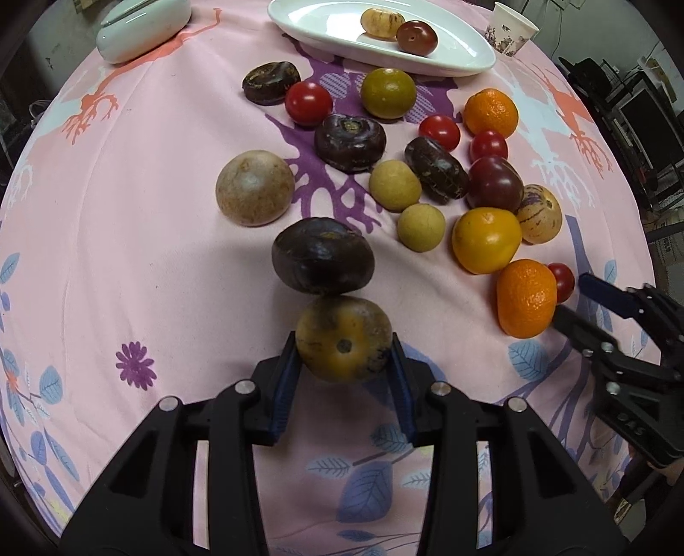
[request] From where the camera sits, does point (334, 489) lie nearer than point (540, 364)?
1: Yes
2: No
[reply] 1
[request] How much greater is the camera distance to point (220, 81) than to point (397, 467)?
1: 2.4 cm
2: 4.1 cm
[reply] 2
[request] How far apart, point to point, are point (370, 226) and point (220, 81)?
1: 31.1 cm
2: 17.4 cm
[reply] 2
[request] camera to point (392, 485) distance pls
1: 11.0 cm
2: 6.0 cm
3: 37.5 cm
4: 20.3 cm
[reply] 1
